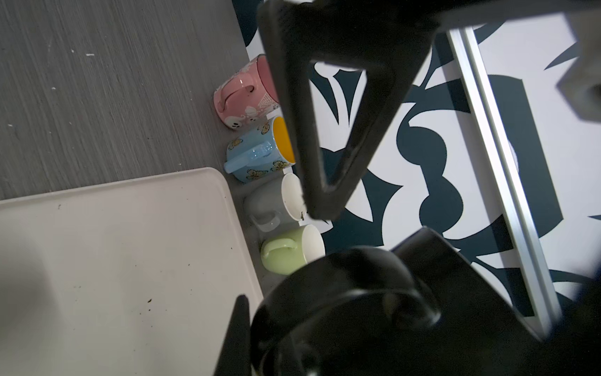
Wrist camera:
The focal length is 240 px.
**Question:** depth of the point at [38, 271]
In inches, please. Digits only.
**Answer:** 7.4

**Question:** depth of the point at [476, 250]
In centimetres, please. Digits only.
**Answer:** 50.8

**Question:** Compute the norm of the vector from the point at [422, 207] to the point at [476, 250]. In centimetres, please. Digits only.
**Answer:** 12.1

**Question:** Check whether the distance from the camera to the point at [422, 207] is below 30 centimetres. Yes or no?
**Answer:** No

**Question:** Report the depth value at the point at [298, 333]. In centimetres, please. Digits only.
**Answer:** 10.1

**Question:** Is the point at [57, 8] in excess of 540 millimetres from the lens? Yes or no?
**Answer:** No

